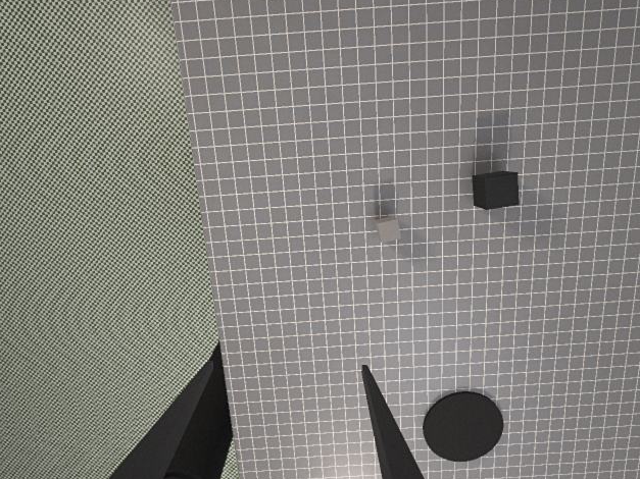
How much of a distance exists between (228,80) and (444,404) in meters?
0.437

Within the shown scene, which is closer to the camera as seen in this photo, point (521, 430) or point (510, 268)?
point (510, 268)

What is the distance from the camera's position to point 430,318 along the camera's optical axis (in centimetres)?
42.9

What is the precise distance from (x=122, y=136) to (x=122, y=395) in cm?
94.1

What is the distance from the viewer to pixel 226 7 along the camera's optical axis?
35.5 cm

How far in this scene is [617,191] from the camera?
0.395 meters

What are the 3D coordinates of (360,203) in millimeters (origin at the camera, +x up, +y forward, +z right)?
(39, 398, 43)

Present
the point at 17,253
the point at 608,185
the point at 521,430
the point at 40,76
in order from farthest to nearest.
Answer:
the point at 17,253, the point at 40,76, the point at 521,430, the point at 608,185

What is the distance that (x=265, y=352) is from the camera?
438mm

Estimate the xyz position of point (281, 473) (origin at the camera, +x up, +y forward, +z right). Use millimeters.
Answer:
(-298, 478, -49)

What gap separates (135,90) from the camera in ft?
3.770

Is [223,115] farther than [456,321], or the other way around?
[456,321]

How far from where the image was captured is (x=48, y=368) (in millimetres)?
1369

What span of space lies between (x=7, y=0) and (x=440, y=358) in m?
1.495

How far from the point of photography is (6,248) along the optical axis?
4.147 ft

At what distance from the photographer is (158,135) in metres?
1.180

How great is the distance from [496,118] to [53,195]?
4.417 feet
